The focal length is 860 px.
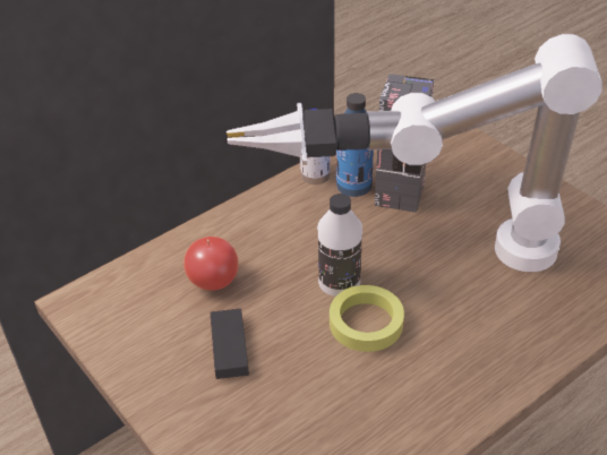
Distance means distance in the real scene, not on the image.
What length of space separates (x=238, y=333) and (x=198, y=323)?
0.075 metres

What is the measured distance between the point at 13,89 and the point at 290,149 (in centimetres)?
50.0

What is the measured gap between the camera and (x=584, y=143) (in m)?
2.823

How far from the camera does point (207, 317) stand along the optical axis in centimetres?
124.2

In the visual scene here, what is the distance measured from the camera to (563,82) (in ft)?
3.523

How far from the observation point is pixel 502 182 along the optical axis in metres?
1.449

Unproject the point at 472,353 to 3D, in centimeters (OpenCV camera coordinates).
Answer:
(23.3, 17.4, 118.2)

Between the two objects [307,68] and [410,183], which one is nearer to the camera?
[410,183]

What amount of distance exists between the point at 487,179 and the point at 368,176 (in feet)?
0.683

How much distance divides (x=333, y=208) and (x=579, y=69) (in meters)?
0.359

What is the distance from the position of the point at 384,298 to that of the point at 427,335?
8.1 cm

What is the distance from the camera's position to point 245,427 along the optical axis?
3.612 feet

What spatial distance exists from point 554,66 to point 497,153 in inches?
17.18

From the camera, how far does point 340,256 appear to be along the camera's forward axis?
3.967ft

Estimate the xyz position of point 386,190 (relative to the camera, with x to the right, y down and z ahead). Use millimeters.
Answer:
(134, -59, 1384)

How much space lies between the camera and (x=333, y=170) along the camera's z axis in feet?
4.872

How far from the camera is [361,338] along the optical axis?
1175 mm

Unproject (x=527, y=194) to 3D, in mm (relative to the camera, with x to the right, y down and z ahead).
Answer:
(317, -47, 1226)

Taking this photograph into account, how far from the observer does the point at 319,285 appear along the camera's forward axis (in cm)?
128.1
